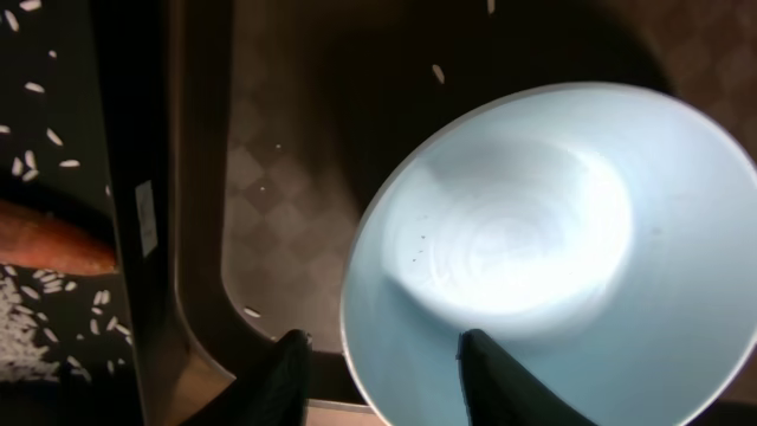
> Reading this photo left to right like a line of text, which comes first, the carrot or the light-blue cup?
the carrot
> Would swinging the camera left bring the carrot closer to the middle of the image?
yes
> If an object at the centre and the light-blue cup were listed from right to left, would the light-blue cup be listed after or before the centre object?
before
